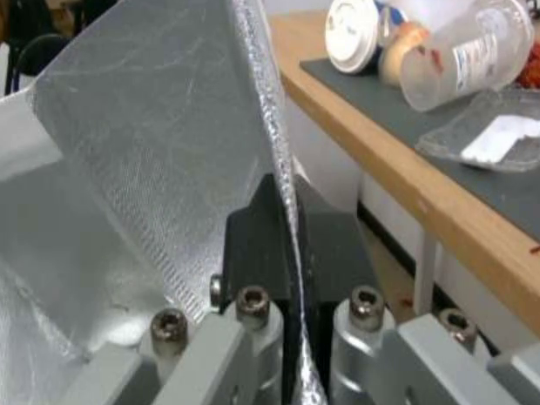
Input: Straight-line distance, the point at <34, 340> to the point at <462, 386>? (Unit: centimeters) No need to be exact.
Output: 24 cm
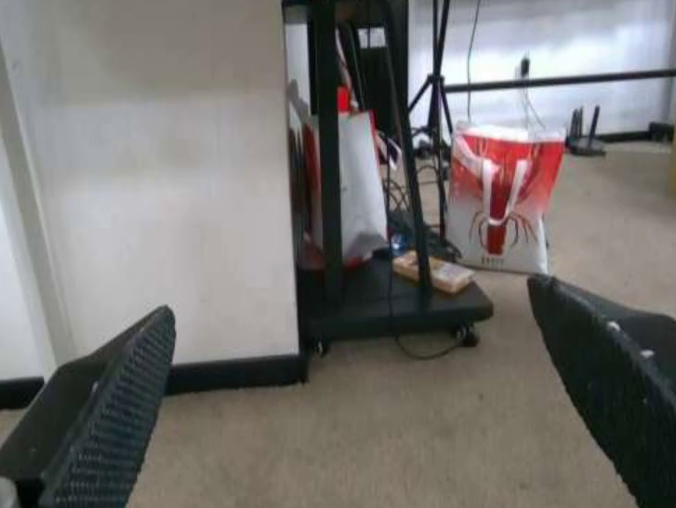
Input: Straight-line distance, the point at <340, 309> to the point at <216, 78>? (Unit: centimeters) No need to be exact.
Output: 45 cm
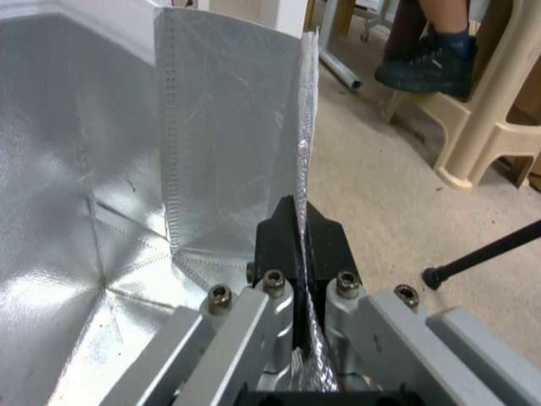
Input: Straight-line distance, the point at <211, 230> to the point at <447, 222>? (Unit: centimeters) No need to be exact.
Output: 58 cm
